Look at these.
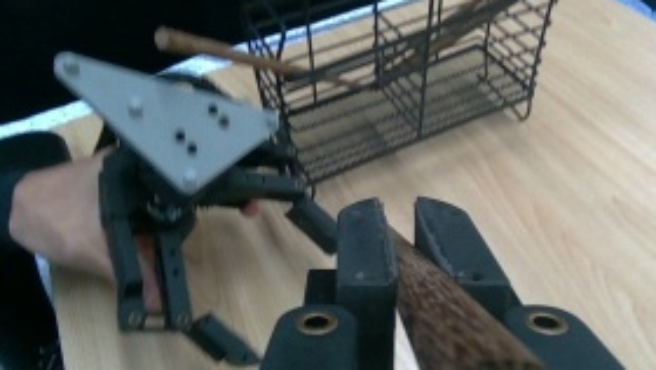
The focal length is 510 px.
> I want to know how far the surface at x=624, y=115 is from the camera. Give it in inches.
16.7
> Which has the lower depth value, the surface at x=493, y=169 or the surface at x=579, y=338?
surface at x=579, y=338
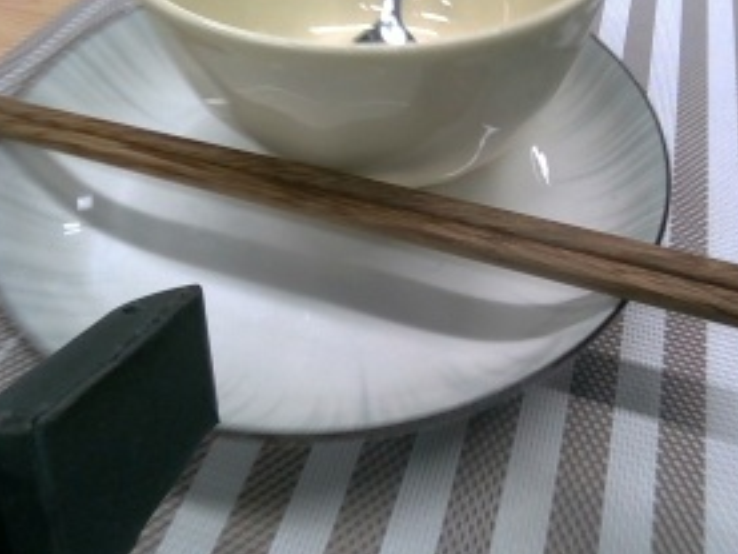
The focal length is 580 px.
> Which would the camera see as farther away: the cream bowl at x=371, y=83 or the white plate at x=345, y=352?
white plate
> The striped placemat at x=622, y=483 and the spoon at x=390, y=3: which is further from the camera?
spoon
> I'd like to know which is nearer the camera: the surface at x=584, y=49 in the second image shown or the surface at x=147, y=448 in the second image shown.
surface at x=147, y=448 in the second image shown
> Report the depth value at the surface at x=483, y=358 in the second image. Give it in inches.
5.3
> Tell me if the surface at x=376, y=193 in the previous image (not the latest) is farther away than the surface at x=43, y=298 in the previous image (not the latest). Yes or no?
no
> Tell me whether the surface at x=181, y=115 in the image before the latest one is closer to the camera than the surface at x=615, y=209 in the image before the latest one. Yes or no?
yes
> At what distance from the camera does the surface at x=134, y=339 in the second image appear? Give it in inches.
2.9
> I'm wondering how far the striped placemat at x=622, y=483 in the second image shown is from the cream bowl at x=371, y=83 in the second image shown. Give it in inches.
4.1
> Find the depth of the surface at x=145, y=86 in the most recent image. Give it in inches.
7.8
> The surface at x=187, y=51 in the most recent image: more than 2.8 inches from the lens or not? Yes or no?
yes
